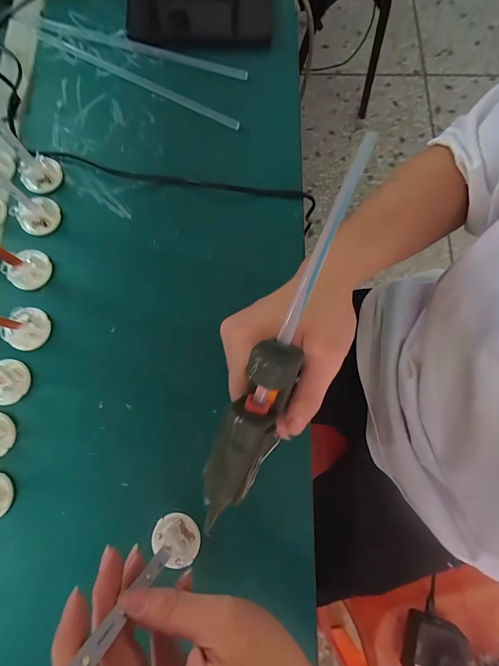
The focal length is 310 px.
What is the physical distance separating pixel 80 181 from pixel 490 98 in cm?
38.1

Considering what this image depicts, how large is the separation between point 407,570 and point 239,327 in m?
0.459

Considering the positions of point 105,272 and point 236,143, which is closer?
point 105,272

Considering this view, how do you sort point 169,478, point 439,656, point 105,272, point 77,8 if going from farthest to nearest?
point 439,656
point 77,8
point 105,272
point 169,478

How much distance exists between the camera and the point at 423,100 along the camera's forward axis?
1230mm

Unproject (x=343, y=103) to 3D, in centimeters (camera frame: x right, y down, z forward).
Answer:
(37.2, -91.3, 124.0)

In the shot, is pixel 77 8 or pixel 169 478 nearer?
pixel 169 478

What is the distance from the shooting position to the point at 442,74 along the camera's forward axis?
4.156ft

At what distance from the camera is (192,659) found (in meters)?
0.151

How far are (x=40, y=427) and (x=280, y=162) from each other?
1.143 ft

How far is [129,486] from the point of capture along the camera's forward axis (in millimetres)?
264

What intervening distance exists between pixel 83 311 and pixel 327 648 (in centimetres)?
114.3

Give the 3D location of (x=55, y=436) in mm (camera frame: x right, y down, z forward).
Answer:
(-169, 91, 272)

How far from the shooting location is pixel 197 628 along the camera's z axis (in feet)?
0.523

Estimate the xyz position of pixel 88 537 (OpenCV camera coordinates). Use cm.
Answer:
(-13.3, 16.8, 25.7)

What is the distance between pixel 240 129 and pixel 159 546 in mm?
400

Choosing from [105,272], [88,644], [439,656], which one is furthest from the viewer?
[439,656]

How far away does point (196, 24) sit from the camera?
38.6cm

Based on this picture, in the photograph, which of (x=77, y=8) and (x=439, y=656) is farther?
(x=439, y=656)

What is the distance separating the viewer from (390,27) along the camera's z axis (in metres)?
1.207

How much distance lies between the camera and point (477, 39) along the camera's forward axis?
129.1 cm

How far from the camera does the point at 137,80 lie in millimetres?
349

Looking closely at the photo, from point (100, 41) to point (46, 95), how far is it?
0.091m
